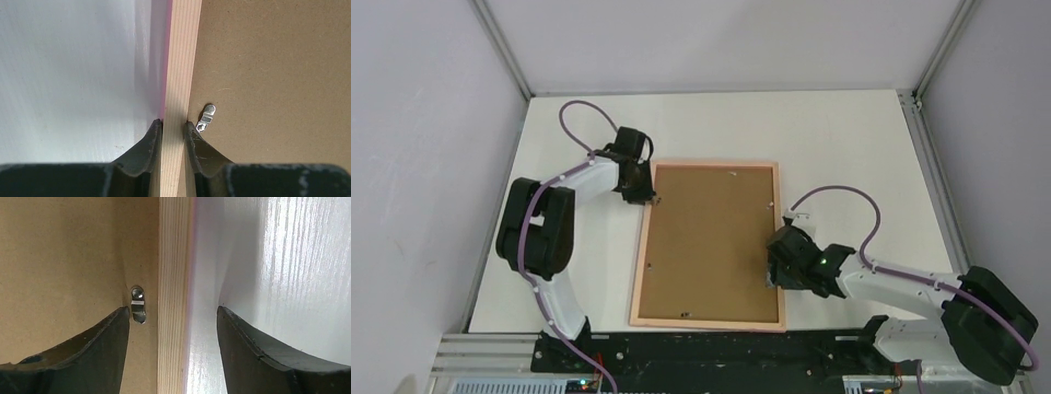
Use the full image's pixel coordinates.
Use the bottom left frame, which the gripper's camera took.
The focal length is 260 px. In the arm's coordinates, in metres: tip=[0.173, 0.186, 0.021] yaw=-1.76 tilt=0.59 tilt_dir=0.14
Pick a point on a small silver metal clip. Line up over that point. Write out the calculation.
Small silver metal clip: at (137, 303)
Where the gripper would land: (169, 310)
Offset right in the image ≈ -0.020 m
Offset up in the image ≈ 0.001 m
Image right, in the arm's axes = (cos(yaw), sin(yaw)) = (cos(-1.76), sin(-1.76)) = (-0.188, -0.982)
Image up, in the arm's axes = (-sin(yaw), cos(yaw)) = (0.982, -0.188)
Move = offset right × image right + offset up × image up = -0.020 × (-0.188, -0.982) + 0.001 × (0.982, -0.188) = (0.005, 0.019) m
New position = tip + move = (0.173, 0.186) + (0.005, 0.019) = (0.178, 0.205) m
Distance to move = √(0.005² + 0.019²) = 0.01965 m
Lined up to begin with (within 0.02 m)? 0.01965 < 0.02, so yes
